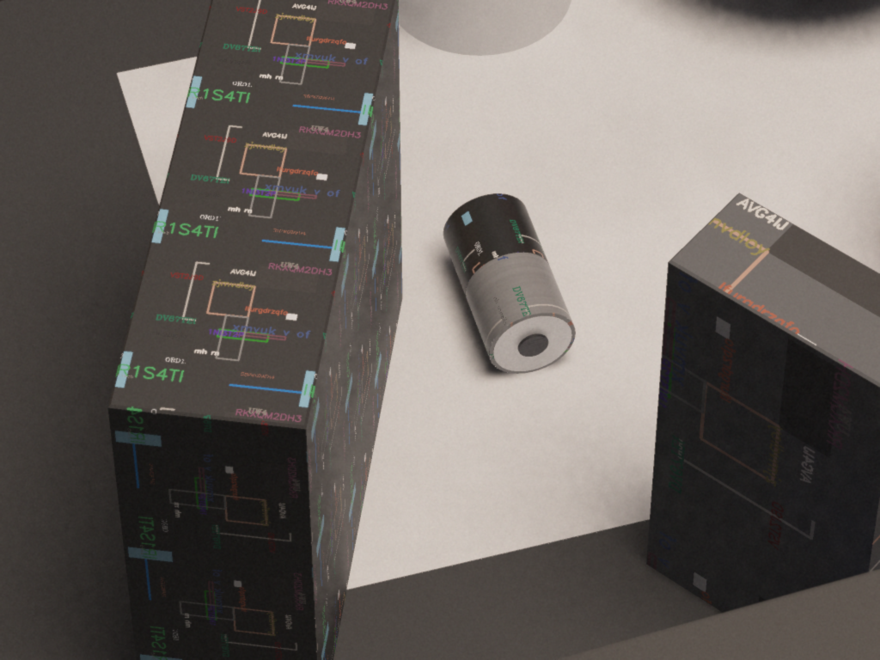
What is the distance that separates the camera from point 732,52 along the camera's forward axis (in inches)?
56.48

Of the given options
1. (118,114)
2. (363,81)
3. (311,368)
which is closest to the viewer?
(311,368)

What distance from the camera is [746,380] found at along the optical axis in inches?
45.71

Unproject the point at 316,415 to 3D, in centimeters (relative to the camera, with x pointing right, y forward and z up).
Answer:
(-3.8, 112.6, -2.7)

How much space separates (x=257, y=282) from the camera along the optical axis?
1.140 meters

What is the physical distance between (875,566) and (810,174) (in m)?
0.248

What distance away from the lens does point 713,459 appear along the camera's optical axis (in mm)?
1202

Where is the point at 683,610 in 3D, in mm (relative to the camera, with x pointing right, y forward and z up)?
(85, 1261, -98)

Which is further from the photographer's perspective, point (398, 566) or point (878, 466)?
point (398, 566)

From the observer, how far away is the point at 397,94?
1.260m

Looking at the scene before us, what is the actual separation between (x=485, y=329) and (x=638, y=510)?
8.8cm

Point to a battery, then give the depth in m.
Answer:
[509,284], 1.314 m

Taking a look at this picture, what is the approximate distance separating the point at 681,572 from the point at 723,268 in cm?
15.4

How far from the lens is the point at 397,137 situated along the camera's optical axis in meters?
1.274

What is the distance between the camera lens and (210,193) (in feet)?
3.821

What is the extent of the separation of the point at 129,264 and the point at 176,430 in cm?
26.0

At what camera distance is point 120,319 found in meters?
1.346

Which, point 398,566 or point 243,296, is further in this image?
point 398,566
